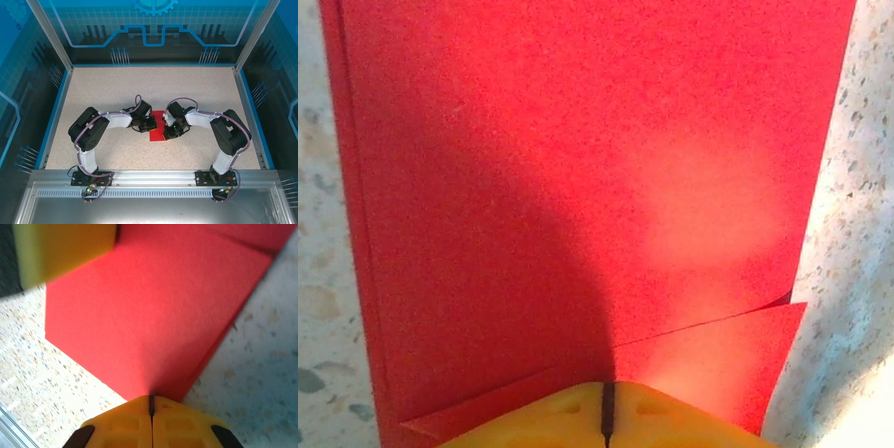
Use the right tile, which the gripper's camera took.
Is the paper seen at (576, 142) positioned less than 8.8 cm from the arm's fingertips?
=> Yes.
